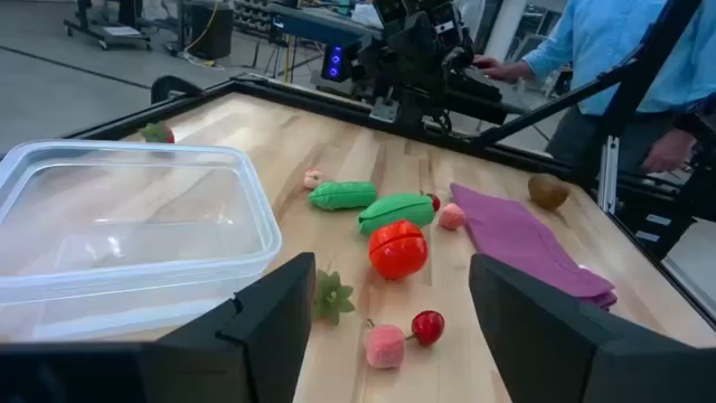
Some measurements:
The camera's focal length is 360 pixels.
Looking at pixel (321, 382) and pixel (430, 64), the one further back is pixel (430, 64).
Along the camera's viewing axis, pixel (442, 230) is forty centimetres out.
From where the picture was taken, pixel (644, 80) is about fifty-three centimetres away.
The vector from pixel (425, 73) to pixel (305, 311) has a length of fifty-three centimetres.
The camera is separated from pixel (425, 73) by fifty-five centimetres.
In the real scene, pixel (318, 69) and pixel (644, 80) are separated by two hundred eighteen centimetres, point to point.
Looking through the camera, pixel (318, 69) is about two hundred forty-five centimetres away.
